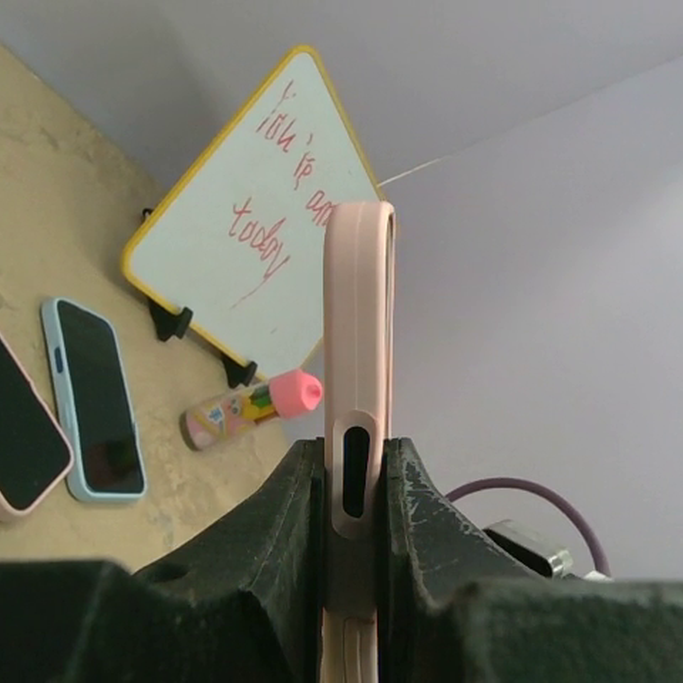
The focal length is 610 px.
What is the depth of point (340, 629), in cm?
11.9
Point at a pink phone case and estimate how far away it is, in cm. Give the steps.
Pixel: (357, 242)
Opposite edges: (324, 441), (383, 442)
Span in pixels = √((383 - 324)² + (442 - 441)²) = 59 px
True span ≈ 1.1 cm
Depth = focal length × true span / span in pixels = 610 × 1.1 / 59 = 11.4 cm
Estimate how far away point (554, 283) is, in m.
0.848
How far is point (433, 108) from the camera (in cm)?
83.1
